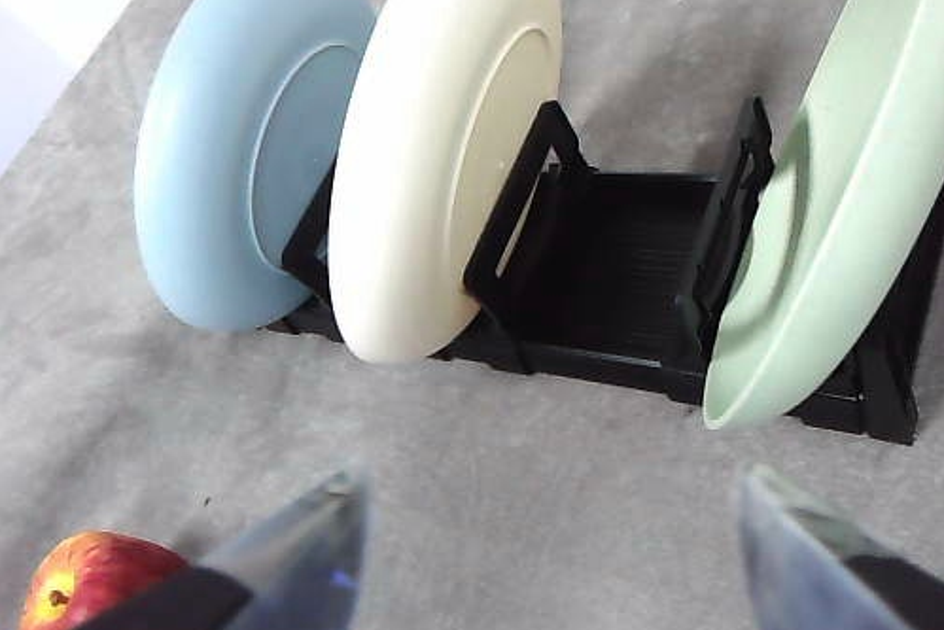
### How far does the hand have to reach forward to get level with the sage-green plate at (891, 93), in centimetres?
Approximately 8.7 centimetres.

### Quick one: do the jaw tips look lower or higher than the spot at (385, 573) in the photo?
Higher.

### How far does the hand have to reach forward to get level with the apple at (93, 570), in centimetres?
Approximately 21.0 centimetres.

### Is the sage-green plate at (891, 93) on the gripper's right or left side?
Right.

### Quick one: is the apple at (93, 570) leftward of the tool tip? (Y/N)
Y.

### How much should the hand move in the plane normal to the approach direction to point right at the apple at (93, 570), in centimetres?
Left: 21.1 centimetres, down: 17.5 centimetres.

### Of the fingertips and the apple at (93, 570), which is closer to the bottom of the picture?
The apple at (93, 570).

